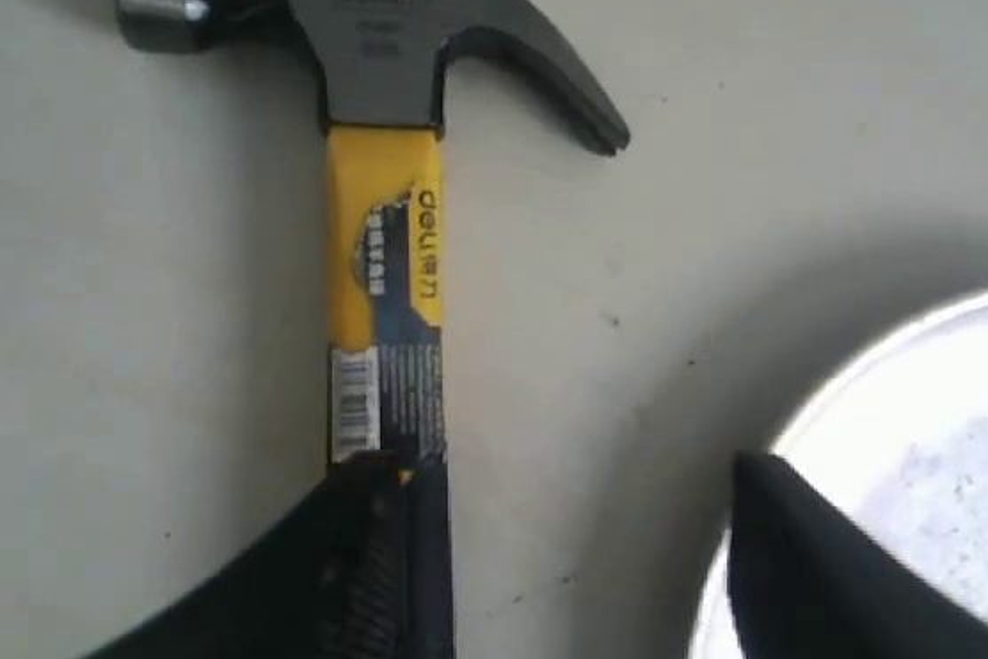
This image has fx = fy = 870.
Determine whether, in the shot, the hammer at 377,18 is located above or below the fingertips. The hammer at 377,18 appears above the fingertips in the shot.
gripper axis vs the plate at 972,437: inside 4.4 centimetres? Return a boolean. False
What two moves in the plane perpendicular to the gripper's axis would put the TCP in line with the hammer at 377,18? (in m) Go 0.040 metres left and 0.059 metres up.
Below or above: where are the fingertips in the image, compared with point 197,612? The fingertips appear above point 197,612 in the image.
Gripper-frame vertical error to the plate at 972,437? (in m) The gripper should go 0.042 metres down.
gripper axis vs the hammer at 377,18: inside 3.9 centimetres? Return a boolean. False
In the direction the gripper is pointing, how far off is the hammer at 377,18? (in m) Approximately 0.088 metres.
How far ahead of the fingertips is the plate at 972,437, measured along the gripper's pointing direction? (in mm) Estimated 92 millimetres.
